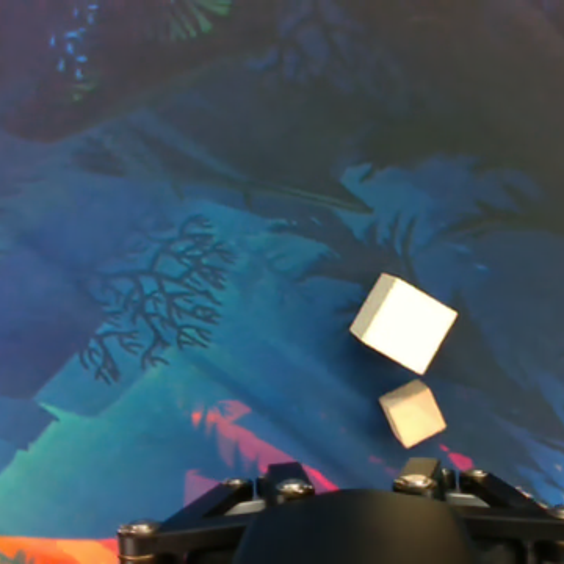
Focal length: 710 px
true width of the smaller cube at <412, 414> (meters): 0.023
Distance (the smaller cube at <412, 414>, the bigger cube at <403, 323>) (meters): 0.043
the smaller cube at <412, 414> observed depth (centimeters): 30.6
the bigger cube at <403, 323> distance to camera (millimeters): 291
